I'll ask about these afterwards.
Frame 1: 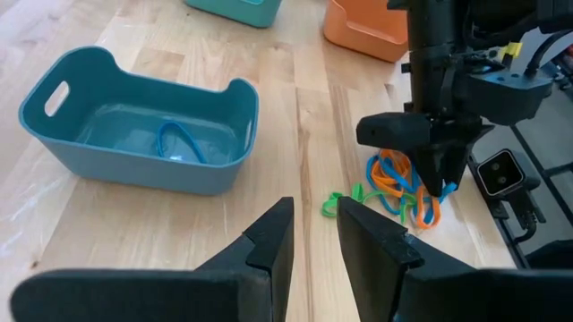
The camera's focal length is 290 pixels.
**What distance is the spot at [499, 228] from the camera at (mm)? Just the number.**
323

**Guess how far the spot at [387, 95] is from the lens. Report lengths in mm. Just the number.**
419

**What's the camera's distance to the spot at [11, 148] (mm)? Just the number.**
230

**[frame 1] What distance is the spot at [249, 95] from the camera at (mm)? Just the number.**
259

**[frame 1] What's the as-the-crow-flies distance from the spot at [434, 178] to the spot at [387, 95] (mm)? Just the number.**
167

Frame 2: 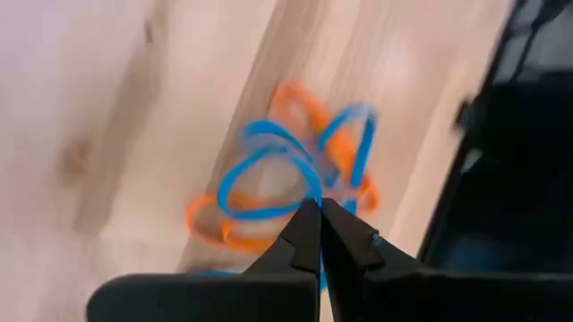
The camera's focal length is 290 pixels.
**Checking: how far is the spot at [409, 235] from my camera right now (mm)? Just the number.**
225

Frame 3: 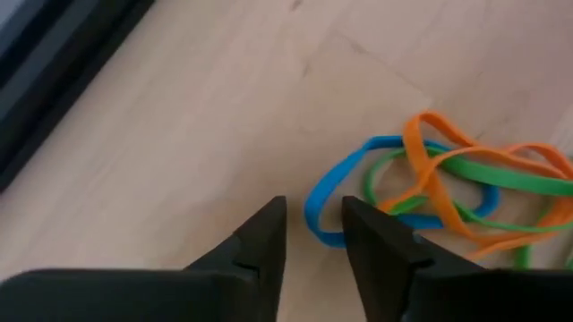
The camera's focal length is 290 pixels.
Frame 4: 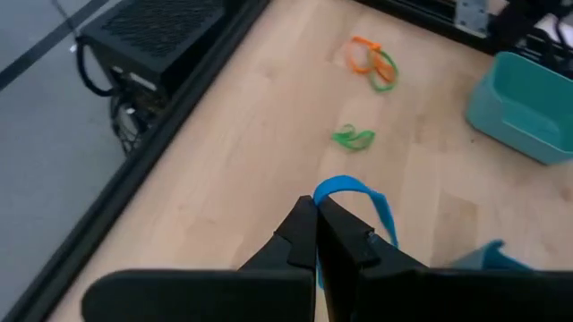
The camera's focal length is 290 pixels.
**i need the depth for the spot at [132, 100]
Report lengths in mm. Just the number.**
893

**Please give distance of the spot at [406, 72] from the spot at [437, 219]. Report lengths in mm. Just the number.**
219

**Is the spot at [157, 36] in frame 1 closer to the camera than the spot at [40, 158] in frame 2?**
No.

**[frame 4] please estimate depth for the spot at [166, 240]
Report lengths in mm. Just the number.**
267

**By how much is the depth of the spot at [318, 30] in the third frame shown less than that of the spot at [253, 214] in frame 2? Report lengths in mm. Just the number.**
35

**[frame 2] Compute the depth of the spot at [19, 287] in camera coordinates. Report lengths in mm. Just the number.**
111

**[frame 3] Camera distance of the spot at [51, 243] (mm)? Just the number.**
106

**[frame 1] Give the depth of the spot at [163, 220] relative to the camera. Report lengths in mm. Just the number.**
229

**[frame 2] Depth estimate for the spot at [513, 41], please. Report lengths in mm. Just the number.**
242

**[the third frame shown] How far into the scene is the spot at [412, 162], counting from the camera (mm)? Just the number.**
102

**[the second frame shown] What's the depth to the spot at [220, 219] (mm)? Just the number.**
143

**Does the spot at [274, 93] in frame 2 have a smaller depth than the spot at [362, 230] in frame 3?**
No.

